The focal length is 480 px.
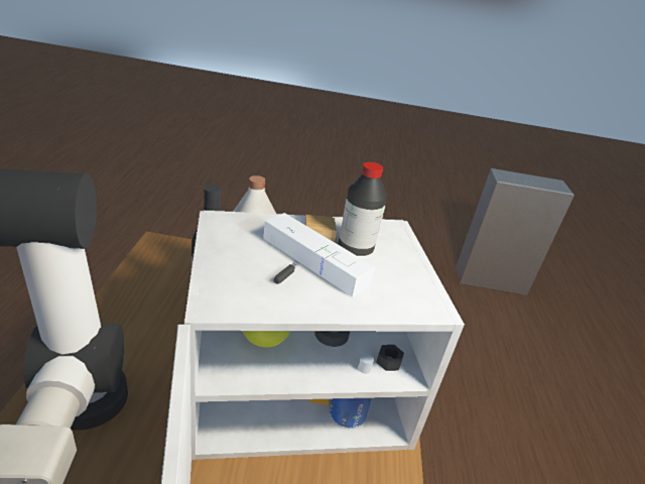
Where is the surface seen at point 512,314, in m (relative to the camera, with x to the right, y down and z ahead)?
(0.906, 0.344, 2.295)

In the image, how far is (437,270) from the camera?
2519mm

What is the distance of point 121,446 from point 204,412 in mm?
134

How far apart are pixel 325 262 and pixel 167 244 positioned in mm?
665

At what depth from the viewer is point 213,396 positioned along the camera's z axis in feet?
2.252

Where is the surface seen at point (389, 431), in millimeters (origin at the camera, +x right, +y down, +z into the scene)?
(117, 330, 841)

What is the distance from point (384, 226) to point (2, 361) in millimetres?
1517

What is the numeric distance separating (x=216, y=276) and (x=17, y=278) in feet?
5.745

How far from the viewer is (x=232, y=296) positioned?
658 millimetres

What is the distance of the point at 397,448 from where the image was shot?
823 millimetres

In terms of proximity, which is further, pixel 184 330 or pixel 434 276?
pixel 434 276

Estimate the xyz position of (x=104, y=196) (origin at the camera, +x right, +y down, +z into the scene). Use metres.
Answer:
(-1.216, -0.255, 2.681)

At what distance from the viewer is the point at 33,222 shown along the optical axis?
1.763ft

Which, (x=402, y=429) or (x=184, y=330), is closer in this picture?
(x=184, y=330)

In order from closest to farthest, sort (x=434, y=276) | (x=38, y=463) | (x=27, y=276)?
(x=38, y=463)
(x=27, y=276)
(x=434, y=276)

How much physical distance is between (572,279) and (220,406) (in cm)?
237.0

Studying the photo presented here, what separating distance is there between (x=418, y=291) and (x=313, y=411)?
304mm

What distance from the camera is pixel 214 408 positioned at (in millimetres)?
829

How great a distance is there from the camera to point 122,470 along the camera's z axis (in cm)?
73.1

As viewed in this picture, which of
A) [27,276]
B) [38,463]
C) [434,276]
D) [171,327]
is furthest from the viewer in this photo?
[171,327]

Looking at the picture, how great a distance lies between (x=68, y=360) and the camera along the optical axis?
605mm

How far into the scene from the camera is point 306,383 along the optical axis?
2.385 feet

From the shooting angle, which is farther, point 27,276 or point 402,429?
point 402,429
